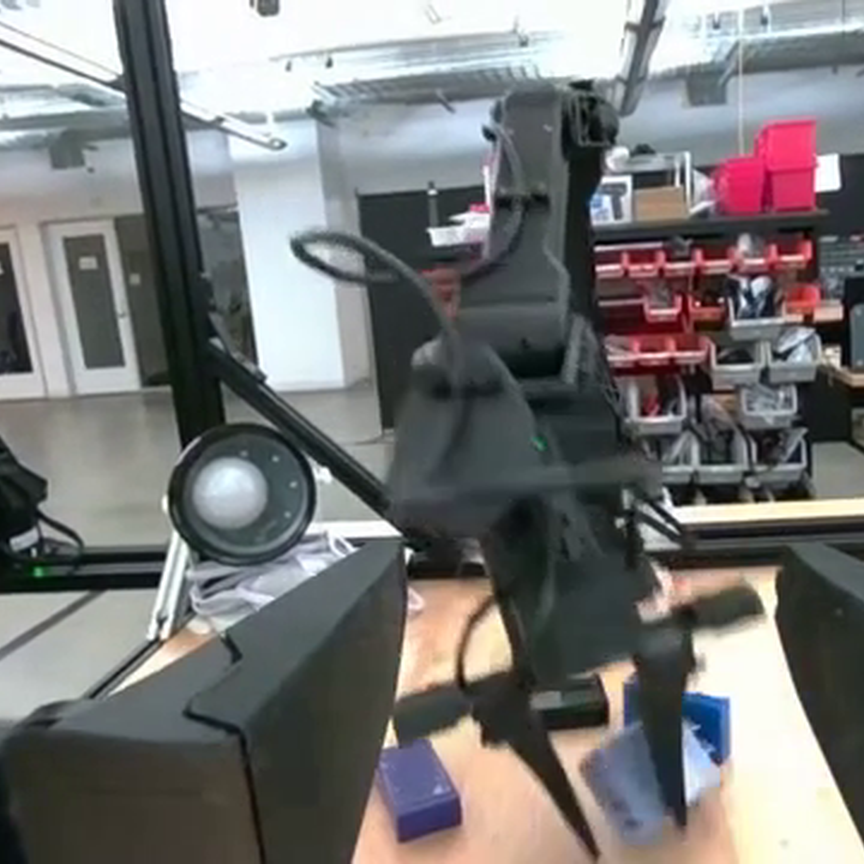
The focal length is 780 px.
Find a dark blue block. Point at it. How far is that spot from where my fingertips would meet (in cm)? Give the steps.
Where the fingertips would meet: pixel (586, 566), depth ~ 10.9 cm
Dark blue block: pixel (416, 783), depth ~ 41.2 cm
Ahead = object depth - fingertip depth = 41.2 - 10.9 = 30.3 cm
Right of the fingertips ~ -6.1 cm
Down from the fingertips ~ 16.8 cm
Distance = sqrt(ahead**2 + right**2 + down**2) = sqrt(30.3**2 + (-6.1)**2 + 16.8**2) = 35.2 cm
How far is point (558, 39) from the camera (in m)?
4.55
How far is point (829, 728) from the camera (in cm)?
9.0
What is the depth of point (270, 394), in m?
0.71
